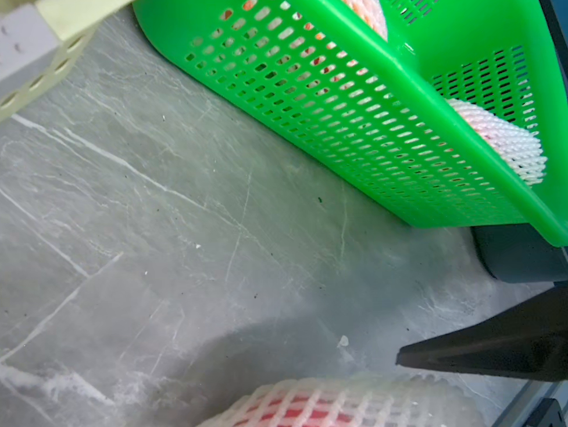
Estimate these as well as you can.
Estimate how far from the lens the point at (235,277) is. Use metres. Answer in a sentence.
The camera is separated from the point at (235,277) by 0.221 m.
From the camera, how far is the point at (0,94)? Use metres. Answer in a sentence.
The point at (0,94) appears at a camera distance of 0.082 m.
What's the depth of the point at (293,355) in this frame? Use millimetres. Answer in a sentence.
From where the picture was taken, the point at (293,355) is about 239 mm away.
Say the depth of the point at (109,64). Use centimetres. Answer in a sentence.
Looking through the camera, the point at (109,64) is about 19.4 cm away.
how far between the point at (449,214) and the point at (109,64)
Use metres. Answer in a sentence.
The direct distance between the point at (449,214) and the point at (109,64) works out to 0.261 m.
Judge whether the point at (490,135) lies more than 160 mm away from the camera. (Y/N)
Y.
